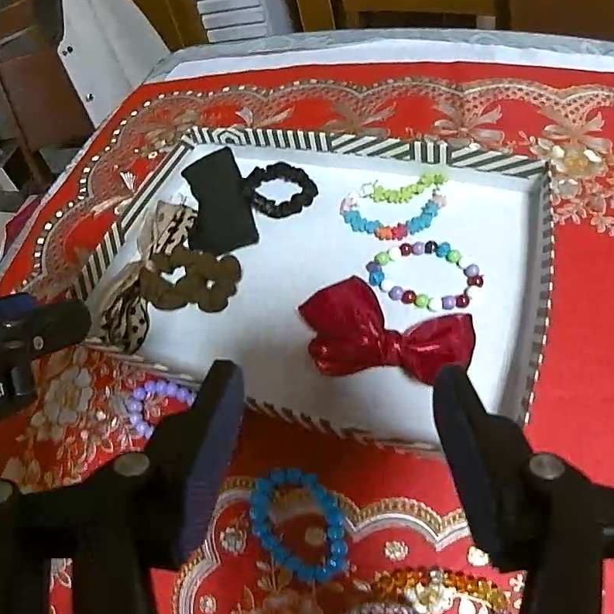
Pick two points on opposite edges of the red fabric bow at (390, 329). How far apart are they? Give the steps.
True span ≈ 10.5 cm
Edge pixels: (307, 323), (475, 337)
Span in pixels = √((475 − 307)² + (337 − 323)²) = 169 px
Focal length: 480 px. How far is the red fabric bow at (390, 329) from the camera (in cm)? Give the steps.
Distance from the camera = focal length × true span ÷ span in pixels = 480 × 10.5 ÷ 169 = 29.8 cm
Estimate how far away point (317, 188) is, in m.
0.401
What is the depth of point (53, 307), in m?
0.168
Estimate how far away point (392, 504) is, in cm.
23.5
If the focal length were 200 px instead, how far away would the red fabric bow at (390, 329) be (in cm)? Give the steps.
Distance from the camera = focal length × true span ÷ span in pixels = 200 × 10.5 ÷ 169 = 12.4 cm
